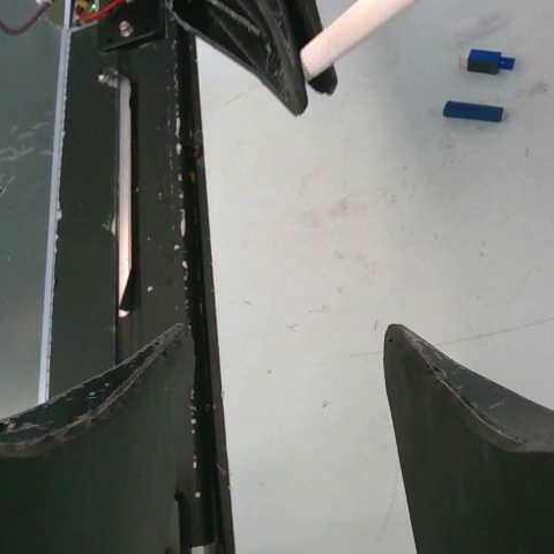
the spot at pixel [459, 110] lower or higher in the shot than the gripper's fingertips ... higher
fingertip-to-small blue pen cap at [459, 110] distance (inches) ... 11.4
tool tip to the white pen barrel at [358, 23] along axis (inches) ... 4.1
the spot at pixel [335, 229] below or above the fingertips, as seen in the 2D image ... above
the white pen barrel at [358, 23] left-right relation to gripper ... right
